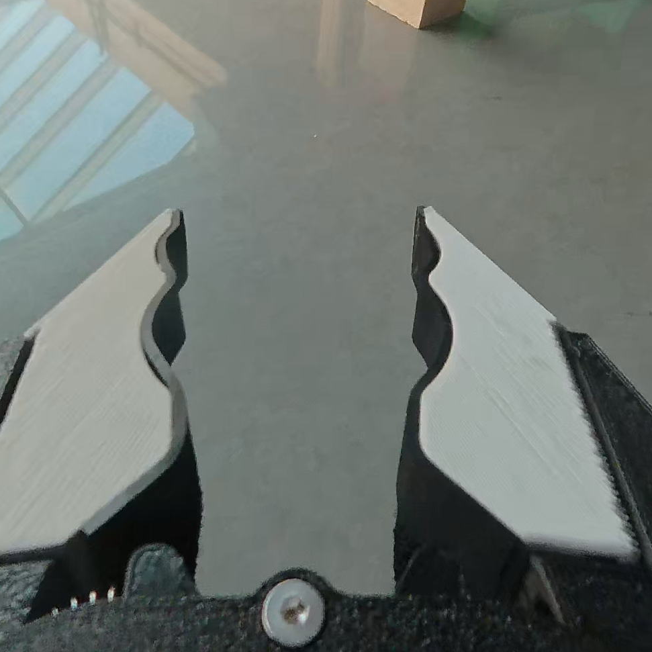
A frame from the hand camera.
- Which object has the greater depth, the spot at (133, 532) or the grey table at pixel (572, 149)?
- The grey table at pixel (572, 149) is further away.
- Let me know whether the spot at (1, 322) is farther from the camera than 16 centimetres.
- Yes.
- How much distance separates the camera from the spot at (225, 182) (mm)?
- Maybe 260 millimetres.
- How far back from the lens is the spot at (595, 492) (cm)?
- About 7.1 centimetres from the camera.
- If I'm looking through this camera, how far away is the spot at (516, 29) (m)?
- The spot at (516, 29) sits about 0.370 metres away.
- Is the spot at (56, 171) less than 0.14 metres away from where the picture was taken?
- No.
